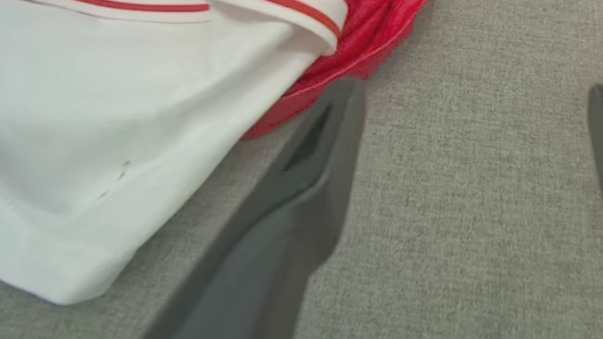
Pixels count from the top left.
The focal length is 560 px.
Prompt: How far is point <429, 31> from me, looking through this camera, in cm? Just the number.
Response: 22.6

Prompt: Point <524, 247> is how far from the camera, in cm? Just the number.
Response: 17.6

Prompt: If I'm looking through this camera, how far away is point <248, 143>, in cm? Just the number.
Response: 21.2

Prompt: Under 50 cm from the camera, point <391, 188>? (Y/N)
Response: Y.

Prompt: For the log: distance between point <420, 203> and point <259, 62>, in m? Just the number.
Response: 0.071

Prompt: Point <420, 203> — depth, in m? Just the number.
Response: 0.190

